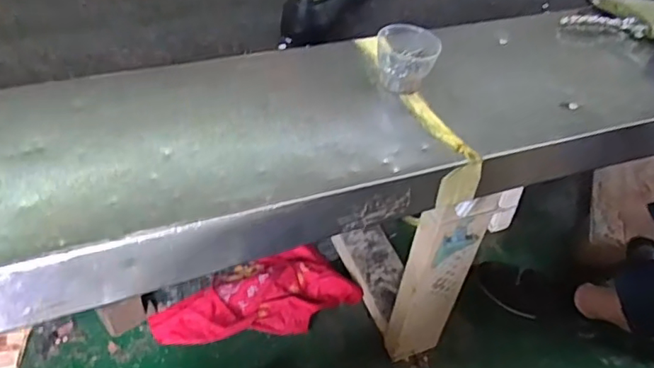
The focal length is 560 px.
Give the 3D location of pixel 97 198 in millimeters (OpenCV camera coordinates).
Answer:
(-186, 12, 452)

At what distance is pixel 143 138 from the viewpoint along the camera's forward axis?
1.648 ft

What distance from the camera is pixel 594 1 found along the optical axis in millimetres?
753

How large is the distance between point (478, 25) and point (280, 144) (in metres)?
0.327

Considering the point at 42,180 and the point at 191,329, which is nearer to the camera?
the point at 42,180

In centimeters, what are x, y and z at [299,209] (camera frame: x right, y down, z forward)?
(-2.3, 2.1, 46.4)

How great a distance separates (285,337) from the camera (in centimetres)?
112.0

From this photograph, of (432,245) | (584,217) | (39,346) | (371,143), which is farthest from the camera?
(584,217)

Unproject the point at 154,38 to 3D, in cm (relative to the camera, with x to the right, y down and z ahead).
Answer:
(-21.5, -18.2, 69.8)

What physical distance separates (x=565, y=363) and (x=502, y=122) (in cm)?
77.4

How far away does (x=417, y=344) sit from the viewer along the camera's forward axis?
3.499 ft

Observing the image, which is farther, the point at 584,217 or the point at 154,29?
the point at 584,217

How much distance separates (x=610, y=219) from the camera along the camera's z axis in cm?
129.7

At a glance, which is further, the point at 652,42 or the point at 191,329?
the point at 191,329

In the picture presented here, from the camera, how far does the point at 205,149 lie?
0.500 meters

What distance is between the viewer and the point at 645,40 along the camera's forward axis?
716 mm

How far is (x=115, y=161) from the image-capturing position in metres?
0.481

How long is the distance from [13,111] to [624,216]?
4.325ft

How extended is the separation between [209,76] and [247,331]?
698 mm

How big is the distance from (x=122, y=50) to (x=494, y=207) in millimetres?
550

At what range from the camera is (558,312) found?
1181 mm

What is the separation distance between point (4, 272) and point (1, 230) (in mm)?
45

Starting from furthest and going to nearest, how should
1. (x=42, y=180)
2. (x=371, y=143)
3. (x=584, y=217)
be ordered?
(x=584, y=217) → (x=371, y=143) → (x=42, y=180)
